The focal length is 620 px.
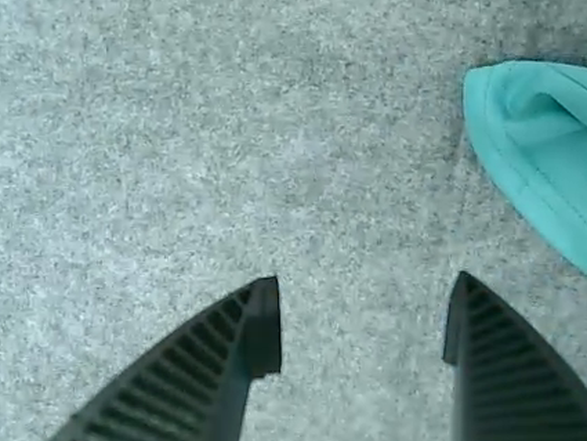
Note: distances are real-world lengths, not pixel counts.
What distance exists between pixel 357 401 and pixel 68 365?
137 millimetres

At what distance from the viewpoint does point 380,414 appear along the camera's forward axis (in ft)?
0.885

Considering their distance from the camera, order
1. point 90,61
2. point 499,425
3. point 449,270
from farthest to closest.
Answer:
point 90,61 → point 449,270 → point 499,425

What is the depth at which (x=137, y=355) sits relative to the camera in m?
0.295

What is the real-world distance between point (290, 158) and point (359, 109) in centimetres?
3.6

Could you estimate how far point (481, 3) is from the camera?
24.5cm

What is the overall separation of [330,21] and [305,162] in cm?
6.1

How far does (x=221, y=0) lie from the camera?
0.885 feet

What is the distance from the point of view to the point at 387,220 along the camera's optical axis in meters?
0.262

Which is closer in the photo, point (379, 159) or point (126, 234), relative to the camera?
point (379, 159)

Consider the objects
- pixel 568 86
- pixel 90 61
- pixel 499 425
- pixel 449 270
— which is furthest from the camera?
pixel 90 61

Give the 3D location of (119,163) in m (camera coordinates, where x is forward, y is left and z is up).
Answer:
(0.288, 0.080, 0.026)

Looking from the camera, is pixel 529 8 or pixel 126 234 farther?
pixel 126 234

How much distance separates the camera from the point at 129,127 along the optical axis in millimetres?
286

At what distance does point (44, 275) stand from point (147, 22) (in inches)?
5.03

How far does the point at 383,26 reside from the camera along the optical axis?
0.255m

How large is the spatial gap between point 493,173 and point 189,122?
13.3 cm

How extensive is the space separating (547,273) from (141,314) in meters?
0.179

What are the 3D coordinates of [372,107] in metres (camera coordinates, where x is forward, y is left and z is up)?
(0.259, -0.033, 0.048)

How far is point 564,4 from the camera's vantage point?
23.8 cm

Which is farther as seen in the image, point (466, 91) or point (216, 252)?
point (216, 252)

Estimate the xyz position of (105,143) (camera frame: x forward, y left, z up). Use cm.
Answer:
(28.9, 8.6, 3.6)

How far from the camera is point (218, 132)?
0.907 ft
